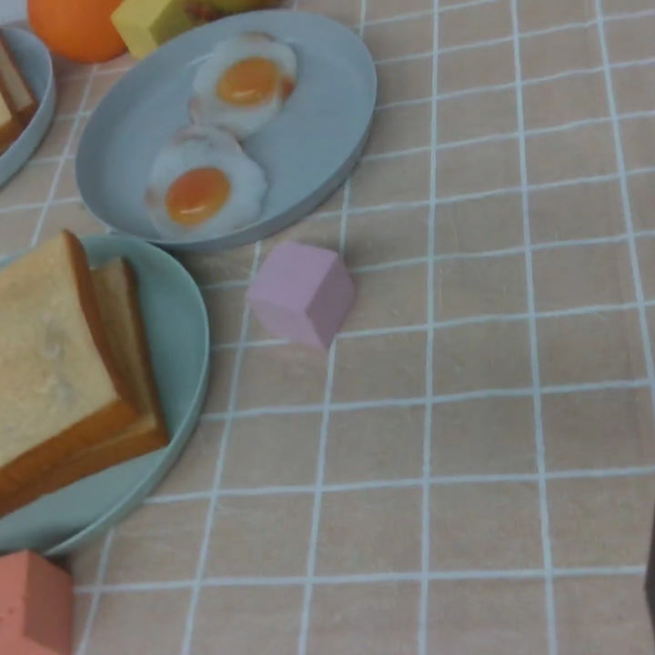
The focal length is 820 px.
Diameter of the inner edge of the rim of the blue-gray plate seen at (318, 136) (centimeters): 17.8 centimetres
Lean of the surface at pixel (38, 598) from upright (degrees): 3°
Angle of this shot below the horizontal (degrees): 51°
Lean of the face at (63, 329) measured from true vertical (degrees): 83°
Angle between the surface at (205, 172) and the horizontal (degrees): 5°
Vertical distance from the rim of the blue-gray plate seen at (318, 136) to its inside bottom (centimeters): 1.7 centimetres
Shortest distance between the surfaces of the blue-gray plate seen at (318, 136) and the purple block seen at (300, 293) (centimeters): 3.9 centimetres
